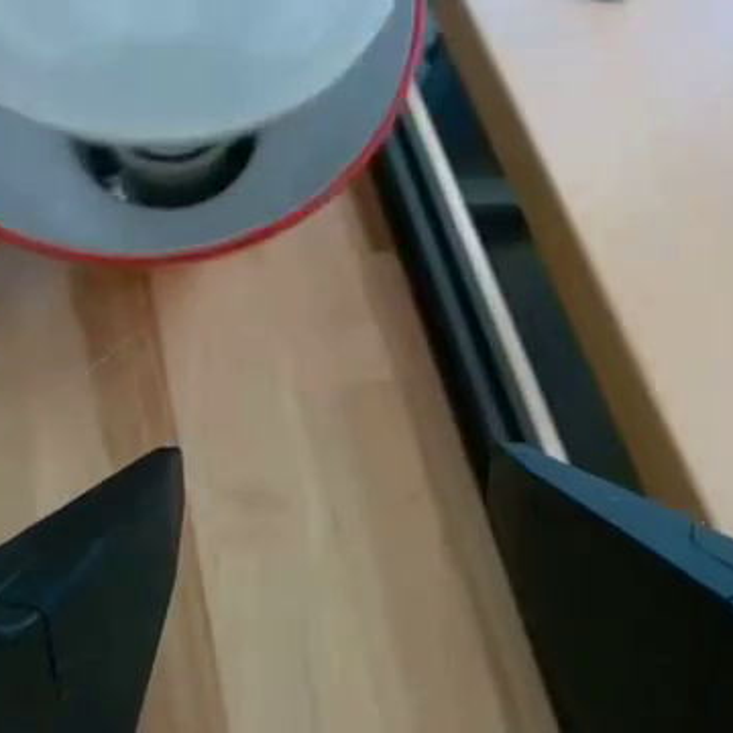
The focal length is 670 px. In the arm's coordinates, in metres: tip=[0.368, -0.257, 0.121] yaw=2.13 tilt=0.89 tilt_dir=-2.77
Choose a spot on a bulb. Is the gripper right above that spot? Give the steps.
Bulb: at (131, 72)
Going straight down, the gripper lands at: (240, 605)
Gap right in the picture: about -0.044 m
Gap up in the picture: about 0.057 m
Picture right, in the arm's axes = (cos(yaw), sin(yaw)) = (cos(2.13), sin(2.13)) = (-0.531, 0.848)
Picture up, in the arm's axes = (-sin(yaw), cos(yaw)) = (-0.848, -0.531)
Move = gap right * picture right + gap up * picture up = -0.044 * (-0.531, 0.848) + 0.057 * (-0.848, -0.531) = (-0.025, -0.068) m
New position = tip + move = (0.368, -0.257) + (-0.025, -0.068) = (0.343, -0.325) m
Length of the move = sqrt((-0.025)^2 + (-0.068)^2) = 0.072 m
Lined up (within 0.02 m)? 0.072 >= 0.02, so no
